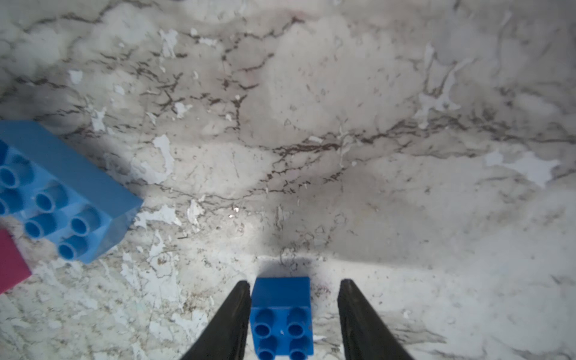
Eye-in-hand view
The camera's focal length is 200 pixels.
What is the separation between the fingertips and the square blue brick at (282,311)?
1.2 cm.
